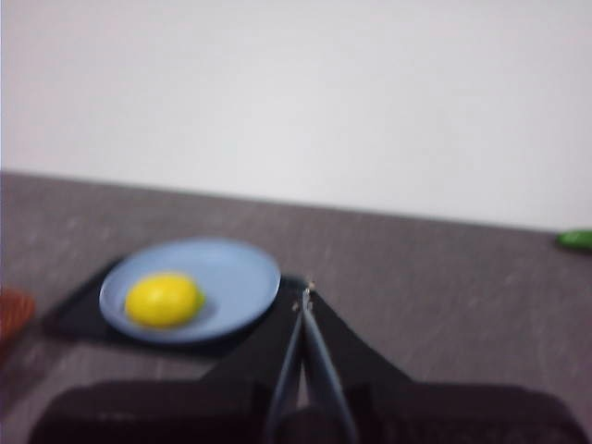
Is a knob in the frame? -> No
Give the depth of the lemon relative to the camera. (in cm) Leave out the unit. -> 41.6
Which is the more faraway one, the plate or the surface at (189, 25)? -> surface at (189, 25)
